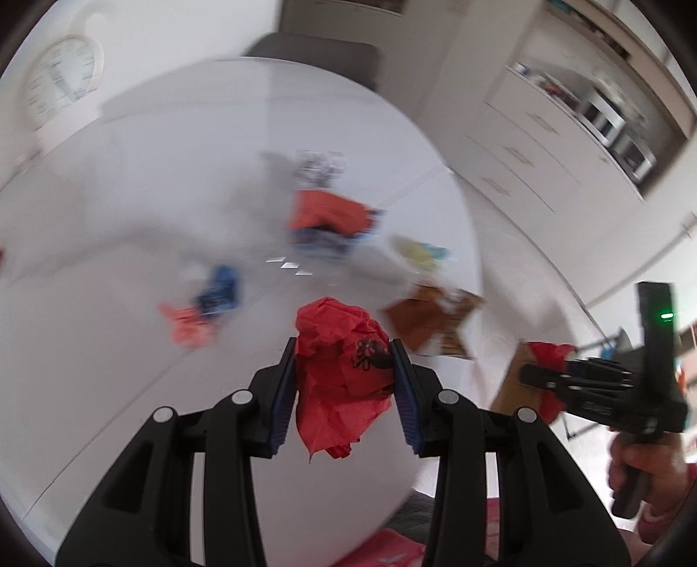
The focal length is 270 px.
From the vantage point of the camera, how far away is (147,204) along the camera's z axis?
273 millimetres

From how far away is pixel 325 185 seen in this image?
0.31 m

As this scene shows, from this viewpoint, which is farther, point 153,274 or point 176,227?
point 176,227

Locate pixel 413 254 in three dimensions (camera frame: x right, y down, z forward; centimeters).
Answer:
(8.3, -3.7, 31.4)

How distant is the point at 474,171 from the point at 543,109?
0.71m

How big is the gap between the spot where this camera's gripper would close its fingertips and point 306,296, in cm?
14.2

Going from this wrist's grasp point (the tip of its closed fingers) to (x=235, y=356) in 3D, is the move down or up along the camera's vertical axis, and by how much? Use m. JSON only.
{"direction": "down", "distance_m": 0.030}

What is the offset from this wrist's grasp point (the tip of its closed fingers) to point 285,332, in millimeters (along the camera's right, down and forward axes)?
(-54, 10, 114)

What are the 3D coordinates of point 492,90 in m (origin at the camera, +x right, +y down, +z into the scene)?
(0.913, -1.194, 1.143)

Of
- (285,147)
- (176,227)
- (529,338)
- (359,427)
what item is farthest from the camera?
(529,338)

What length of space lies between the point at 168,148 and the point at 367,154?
334 millimetres

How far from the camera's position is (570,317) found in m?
1.42

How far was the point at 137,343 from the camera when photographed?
201 millimetres

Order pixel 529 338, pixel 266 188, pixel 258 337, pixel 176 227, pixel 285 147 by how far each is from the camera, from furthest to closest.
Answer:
pixel 529 338, pixel 285 147, pixel 266 188, pixel 176 227, pixel 258 337

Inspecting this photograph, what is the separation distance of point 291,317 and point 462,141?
6.064ft

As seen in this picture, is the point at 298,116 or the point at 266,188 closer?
the point at 266,188

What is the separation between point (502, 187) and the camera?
1541mm

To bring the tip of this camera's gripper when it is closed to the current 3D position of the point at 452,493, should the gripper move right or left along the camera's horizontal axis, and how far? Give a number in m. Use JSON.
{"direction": "right", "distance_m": 0.024}

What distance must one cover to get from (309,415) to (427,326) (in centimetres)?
16.7

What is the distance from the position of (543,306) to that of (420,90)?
5.504ft

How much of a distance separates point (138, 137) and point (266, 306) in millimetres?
435

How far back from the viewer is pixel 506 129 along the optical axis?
1256mm

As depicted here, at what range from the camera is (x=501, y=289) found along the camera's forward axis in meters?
1.34

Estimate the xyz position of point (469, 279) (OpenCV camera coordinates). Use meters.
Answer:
(0.164, -0.007, 0.325)

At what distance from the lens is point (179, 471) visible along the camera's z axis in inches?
1.99

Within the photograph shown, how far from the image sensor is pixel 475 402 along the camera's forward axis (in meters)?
1.01

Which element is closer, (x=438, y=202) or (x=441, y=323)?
(x=441, y=323)
